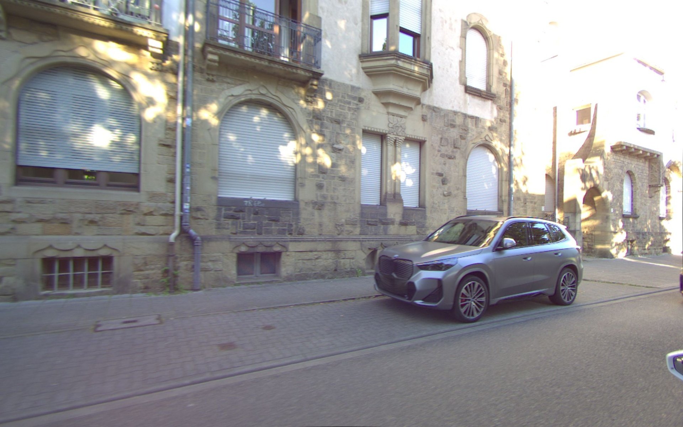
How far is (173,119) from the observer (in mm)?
6753

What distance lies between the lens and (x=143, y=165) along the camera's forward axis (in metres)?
6.61

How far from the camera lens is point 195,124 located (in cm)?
698

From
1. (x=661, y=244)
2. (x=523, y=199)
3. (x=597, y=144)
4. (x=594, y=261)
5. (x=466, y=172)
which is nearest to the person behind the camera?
(x=466, y=172)

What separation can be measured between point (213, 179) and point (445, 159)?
6733 mm

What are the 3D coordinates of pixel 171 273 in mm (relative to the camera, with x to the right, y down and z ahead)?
(-3307, 1064, 6706)

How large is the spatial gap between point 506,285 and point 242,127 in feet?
20.0

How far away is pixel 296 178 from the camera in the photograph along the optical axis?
322 inches

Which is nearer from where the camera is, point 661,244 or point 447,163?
point 447,163

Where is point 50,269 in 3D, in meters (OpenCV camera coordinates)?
(-5.07, 0.89, 6.05)

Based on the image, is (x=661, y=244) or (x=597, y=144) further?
(x=661, y=244)

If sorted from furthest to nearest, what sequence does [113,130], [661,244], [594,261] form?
[661,244]
[594,261]
[113,130]

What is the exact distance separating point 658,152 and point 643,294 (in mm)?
14265

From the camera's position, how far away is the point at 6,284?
5544 mm

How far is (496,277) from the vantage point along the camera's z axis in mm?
5651

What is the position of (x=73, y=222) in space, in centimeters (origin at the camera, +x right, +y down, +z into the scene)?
(-468, 10, 606)

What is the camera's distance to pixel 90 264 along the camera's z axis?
20.7 feet

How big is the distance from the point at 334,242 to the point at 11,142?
6.21 m

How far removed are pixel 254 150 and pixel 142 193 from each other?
2.38m

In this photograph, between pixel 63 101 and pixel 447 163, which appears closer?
pixel 63 101

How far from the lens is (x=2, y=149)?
562 cm

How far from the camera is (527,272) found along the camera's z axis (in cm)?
610

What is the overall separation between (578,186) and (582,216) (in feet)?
9.02
